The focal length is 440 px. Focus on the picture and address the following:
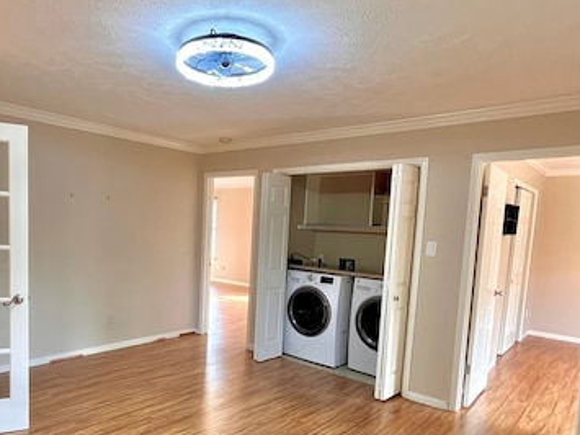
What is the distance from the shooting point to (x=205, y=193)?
18.7 feet

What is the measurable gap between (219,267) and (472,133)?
8.26 meters

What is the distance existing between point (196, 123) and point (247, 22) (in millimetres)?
2252

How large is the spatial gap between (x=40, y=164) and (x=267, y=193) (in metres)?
2.27

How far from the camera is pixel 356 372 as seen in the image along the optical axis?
15.0ft

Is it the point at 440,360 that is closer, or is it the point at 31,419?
the point at 31,419

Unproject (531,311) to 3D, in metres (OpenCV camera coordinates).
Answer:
(3.42, 1.42, 6.95)

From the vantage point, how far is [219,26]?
224 cm

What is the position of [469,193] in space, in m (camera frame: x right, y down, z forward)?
(1.38, -0.15, 3.85)

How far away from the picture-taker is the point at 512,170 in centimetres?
538

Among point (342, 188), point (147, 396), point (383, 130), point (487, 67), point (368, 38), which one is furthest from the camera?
point (342, 188)

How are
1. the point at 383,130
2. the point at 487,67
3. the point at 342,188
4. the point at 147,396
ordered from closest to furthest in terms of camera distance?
the point at 487,67 → the point at 147,396 → the point at 383,130 → the point at 342,188

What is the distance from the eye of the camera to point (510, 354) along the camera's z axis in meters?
5.85

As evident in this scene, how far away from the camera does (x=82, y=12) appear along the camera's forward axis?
206cm

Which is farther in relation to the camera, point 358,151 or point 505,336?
point 505,336

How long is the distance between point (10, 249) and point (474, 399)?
4022 mm

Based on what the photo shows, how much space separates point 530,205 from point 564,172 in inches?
37.2

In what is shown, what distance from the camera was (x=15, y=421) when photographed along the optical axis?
2.63 m

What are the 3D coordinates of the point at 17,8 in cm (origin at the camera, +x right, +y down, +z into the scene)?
(-129, -97, 202)

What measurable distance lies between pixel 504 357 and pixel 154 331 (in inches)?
168

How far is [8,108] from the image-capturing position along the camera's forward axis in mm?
3682

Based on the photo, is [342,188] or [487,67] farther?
[342,188]

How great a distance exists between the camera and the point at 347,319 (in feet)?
15.5
